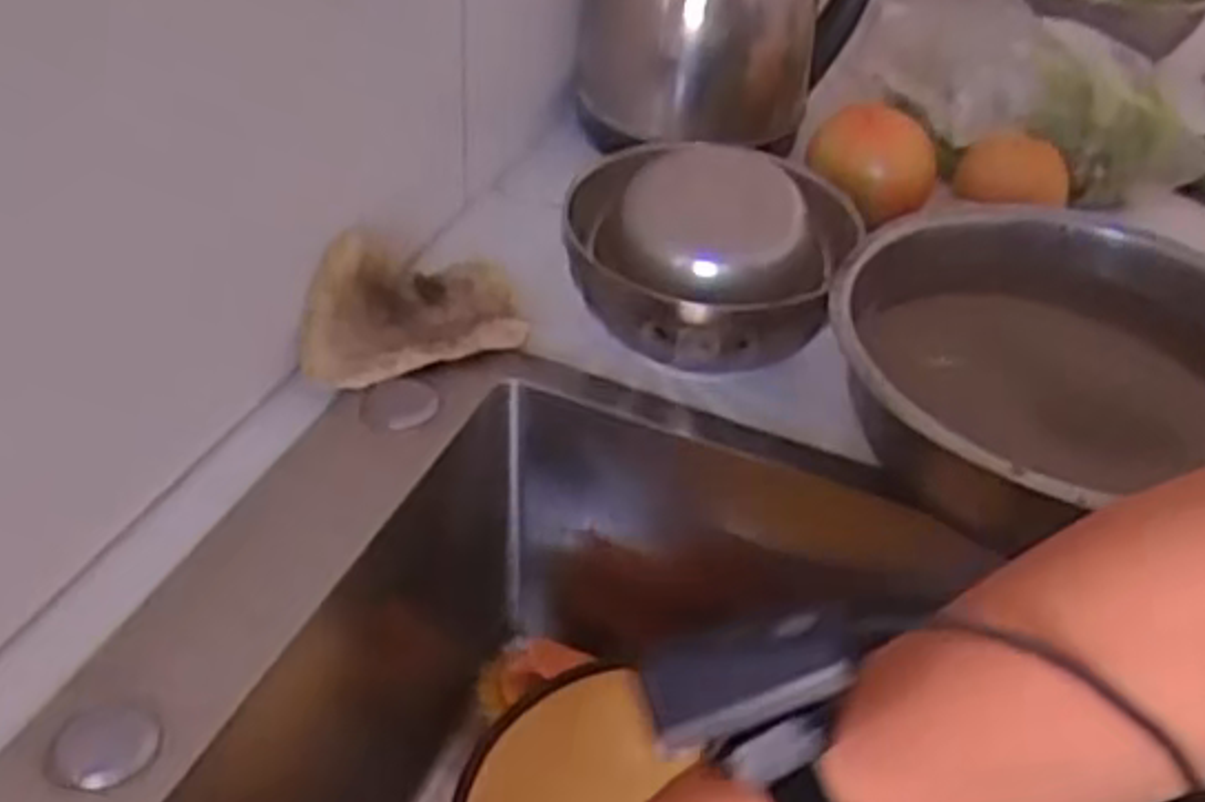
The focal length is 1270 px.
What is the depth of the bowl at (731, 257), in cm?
64.6
